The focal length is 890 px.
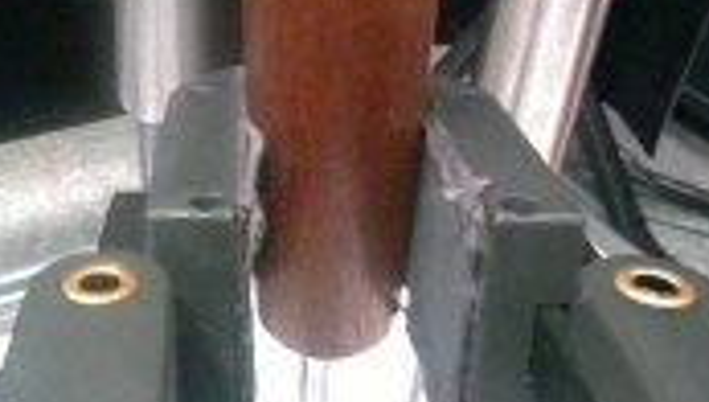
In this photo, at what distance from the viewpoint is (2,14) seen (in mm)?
1180

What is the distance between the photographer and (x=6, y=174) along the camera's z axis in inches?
53.11

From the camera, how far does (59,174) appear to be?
4.489 ft

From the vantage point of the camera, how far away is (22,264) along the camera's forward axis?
1243 mm

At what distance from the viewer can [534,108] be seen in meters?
0.150

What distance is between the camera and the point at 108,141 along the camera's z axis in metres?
1.444

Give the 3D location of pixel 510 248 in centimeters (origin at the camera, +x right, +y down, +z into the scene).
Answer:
(1.3, 0.4, 8.0)

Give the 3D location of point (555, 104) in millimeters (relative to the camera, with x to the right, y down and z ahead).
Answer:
(32, -16, 151)

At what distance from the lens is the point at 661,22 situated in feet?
4.815

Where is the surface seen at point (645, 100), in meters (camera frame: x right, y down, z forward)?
(0.479, -0.172, 1.553)

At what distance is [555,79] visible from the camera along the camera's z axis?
5.86 inches

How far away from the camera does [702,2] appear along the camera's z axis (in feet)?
4.614
